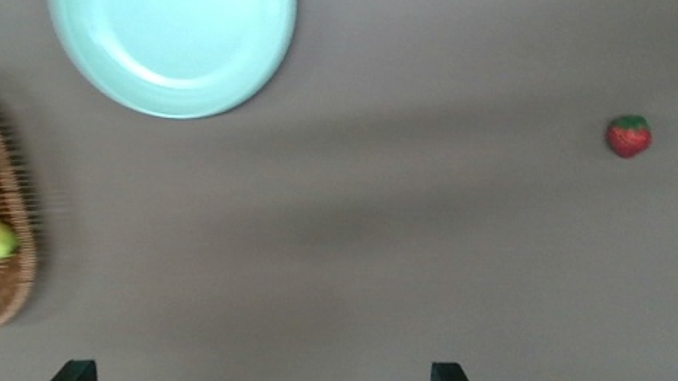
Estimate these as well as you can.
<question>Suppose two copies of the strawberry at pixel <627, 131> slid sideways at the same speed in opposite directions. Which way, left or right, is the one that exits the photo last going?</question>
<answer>left</answer>
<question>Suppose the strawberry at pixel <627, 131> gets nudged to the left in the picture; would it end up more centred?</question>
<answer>yes</answer>
